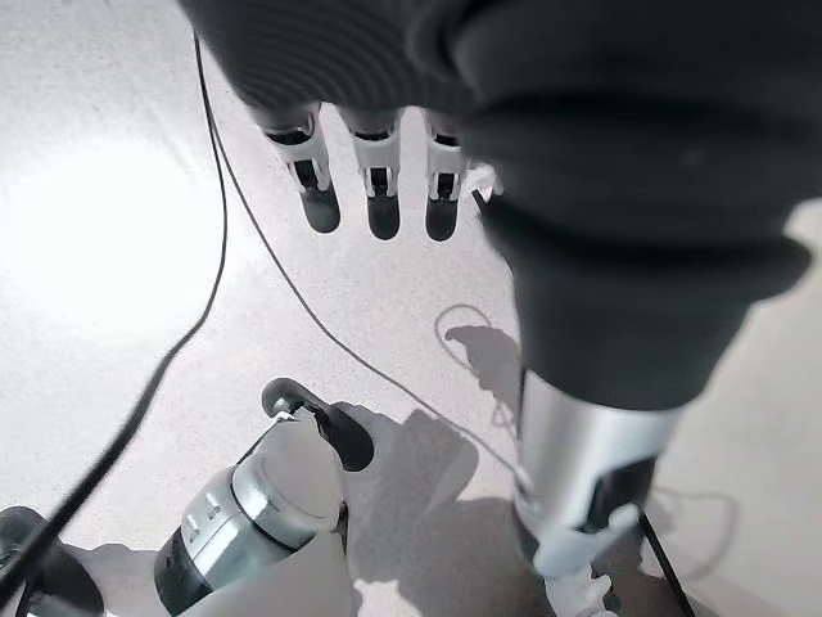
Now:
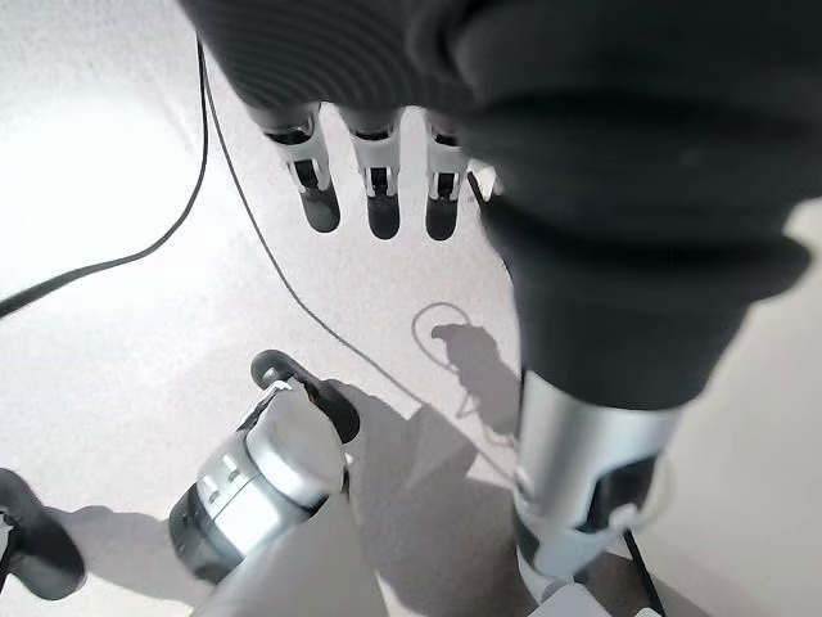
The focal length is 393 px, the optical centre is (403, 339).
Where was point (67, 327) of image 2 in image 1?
[80, 365]
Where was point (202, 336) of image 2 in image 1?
[212, 367]
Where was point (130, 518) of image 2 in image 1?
[146, 555]
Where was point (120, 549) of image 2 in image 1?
[138, 587]
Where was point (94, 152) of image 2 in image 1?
[102, 192]
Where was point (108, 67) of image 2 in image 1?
[113, 109]
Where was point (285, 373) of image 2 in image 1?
[296, 402]
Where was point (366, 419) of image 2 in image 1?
[381, 443]
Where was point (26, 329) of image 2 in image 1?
[41, 370]
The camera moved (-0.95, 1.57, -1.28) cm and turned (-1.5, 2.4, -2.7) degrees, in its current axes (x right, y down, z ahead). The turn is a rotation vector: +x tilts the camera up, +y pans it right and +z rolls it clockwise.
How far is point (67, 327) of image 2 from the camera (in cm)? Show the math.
Same point in image 1: (80, 365)
Lens distortion: small
Without the rotation = (80, 365) rotated by (1.5, -2.4, 2.7) degrees = (51, 339)
Disparity in x = 51 - 67 = -16 px
Pixels from centre = 51 - 403 = -352 px
Depth = (focal length * move right - pixels from centre * move ahead) / disparity = (393 * (-0.95) - (-352) * (-1.28)) / (-16) = (-373.35 - 450.56) / (-16) = -823.91 / (-16) = 51.5 cm
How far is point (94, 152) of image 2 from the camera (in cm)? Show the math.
Same point in image 1: (102, 192)
Lens distortion: small
Without the rotation = (102, 192) rotated by (1.5, -2.4, 2.7) degrees = (79, 160)
Disparity in x = 79 - 94 = -15 px
Pixels from centre = 79 - 403 = -324 px
Depth = (focal length * move right - pixels from centre * move ahead) / disparity = (393 * (-0.95) - (-324) * (-1.28)) / (-15) = (-373.35 - 414.72) / (-15) = -788.07 / (-15) = 52.5 cm
